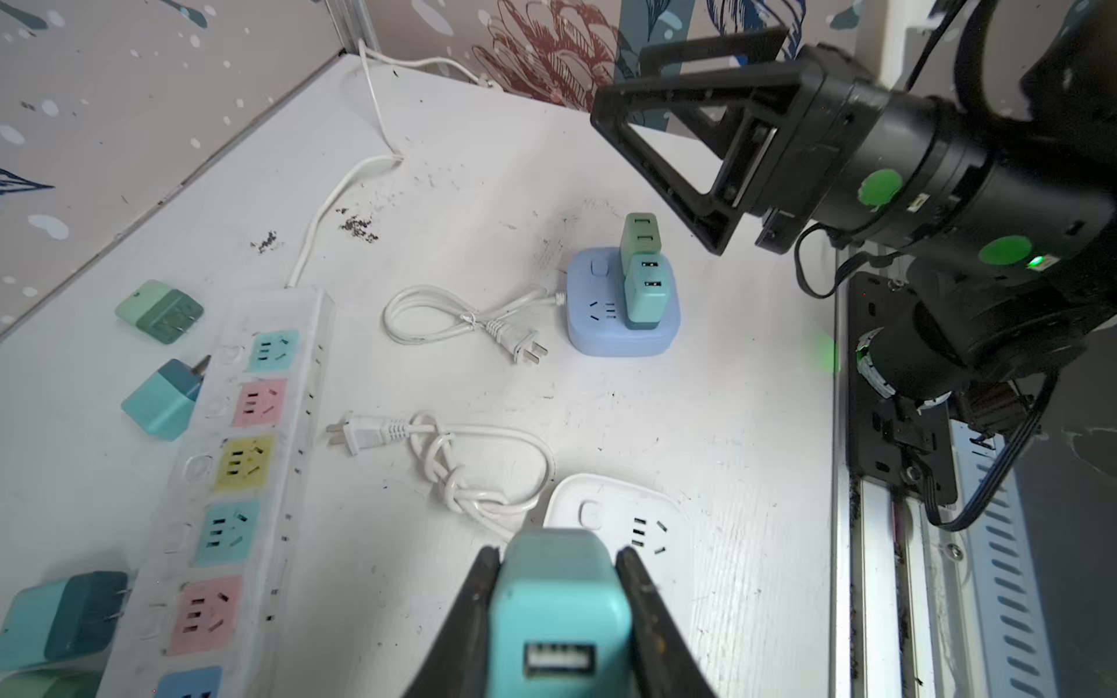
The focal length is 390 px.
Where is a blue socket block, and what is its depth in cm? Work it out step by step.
Pixel: (230, 519)
Edge pixels: (202, 528), (252, 538)
Size in the image = sqrt((252 - 202)^2 + (538 - 528)^2) = 51 px
Actual size: about 3.4 cm
Distance from the camera = focal length * actual size / size in the image = 390 * 3.4 / 51 = 26.0 cm
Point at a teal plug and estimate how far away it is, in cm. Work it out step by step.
Pixel: (560, 614)
Edge pixels: (488, 612), (630, 614)
Size in the image = sqrt((630 - 488)^2 + (614 - 612)^2) = 142 px
Actual size: about 2.5 cm
Distance from the camera = focal length * actual size / size in the image = 390 * 2.5 / 142 = 6.9 cm
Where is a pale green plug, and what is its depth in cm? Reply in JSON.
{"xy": [641, 228], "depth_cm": 32.3}
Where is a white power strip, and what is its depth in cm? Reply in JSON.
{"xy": [195, 633], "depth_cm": 22.6}
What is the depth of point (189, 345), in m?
0.352
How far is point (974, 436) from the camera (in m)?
0.318
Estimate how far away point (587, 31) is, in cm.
50.4
